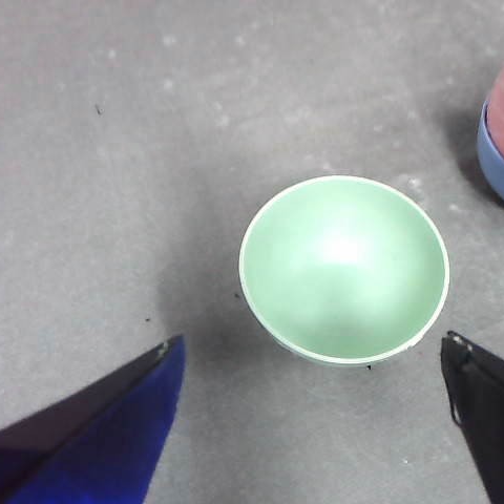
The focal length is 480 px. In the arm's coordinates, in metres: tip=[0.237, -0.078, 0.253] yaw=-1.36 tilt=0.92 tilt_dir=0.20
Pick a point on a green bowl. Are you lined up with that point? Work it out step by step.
Green bowl: pixel (344, 263)
Going straight down, the gripper lands at: (311, 475)
Gap right in the picture ≈ 0.029 m
Gap up in the picture ≈ 0.167 m
Picture right, in the arm's axes = (cos(yaw), sin(yaw)) = (cos(-1.36), sin(-1.36)) = (0.209, -0.978)
Picture up, in the arm's axes = (-sin(yaw), cos(yaw)) = (0.978, 0.209)
Move = gap right × picture right + gap up × picture up = 0.029 × (0.209, -0.978) + 0.167 × (0.978, 0.209) = (0.169, 0.007) m
Target = tip + move = (0.237, -0.078) + (0.169, 0.007) = (0.406, -0.071) m
Length of the move = √(0.169² + 0.007²) = 0.169 m
Lined up (within 0.02 m)? 0.169 ≥ 0.02, so no
